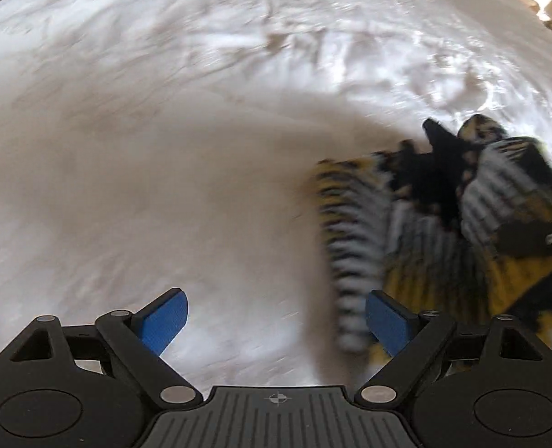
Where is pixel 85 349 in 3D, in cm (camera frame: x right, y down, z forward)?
(-5.1, 3.4, 7.6)

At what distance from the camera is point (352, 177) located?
0.797 ft

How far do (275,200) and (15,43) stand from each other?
34.8 centimetres

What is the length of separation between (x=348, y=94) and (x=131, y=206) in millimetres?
238

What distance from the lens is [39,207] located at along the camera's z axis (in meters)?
0.186

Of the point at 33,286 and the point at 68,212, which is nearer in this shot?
the point at 33,286

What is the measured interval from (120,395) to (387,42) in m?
0.511

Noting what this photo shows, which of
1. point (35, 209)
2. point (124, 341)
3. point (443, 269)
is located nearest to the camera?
point (124, 341)

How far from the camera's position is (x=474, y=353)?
7.4 cm

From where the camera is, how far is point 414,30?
485mm

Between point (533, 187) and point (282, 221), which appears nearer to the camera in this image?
point (533, 187)

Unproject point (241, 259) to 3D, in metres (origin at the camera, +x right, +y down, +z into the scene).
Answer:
(-0.022, 0.022, 0.209)

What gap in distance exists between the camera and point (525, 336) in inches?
2.70

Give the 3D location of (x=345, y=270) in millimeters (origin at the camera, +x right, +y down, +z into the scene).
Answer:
(44, 30, 210)

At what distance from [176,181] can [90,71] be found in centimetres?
16.2

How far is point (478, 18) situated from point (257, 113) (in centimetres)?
83.6

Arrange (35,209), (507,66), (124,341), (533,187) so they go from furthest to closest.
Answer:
(507,66) → (35,209) → (533,187) → (124,341)

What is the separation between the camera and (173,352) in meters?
0.169

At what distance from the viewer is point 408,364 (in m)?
0.069

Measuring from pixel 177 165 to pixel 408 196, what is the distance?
173mm

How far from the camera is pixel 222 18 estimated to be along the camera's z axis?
353 millimetres

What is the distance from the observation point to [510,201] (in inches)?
6.43

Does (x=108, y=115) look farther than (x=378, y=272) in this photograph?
Yes
